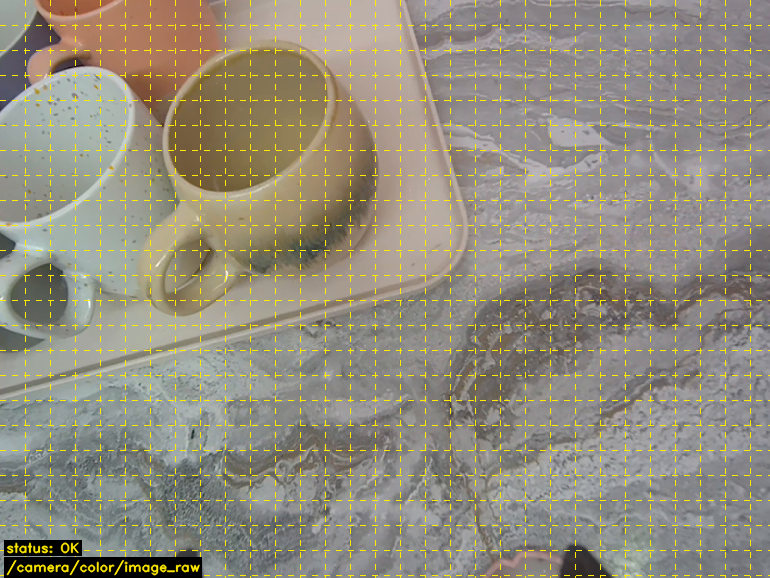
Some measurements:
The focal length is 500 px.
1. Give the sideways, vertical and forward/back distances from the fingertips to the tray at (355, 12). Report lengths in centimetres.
left: 1.1 cm, up: 9.3 cm and forward: 35.9 cm
